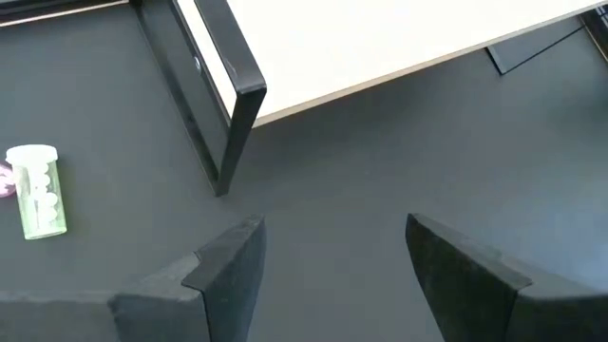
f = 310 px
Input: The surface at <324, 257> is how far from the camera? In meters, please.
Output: About 0.276 m.
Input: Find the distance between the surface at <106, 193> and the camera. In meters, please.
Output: 0.237 m from the camera.
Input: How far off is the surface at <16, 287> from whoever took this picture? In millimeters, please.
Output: The depth is 207 mm.
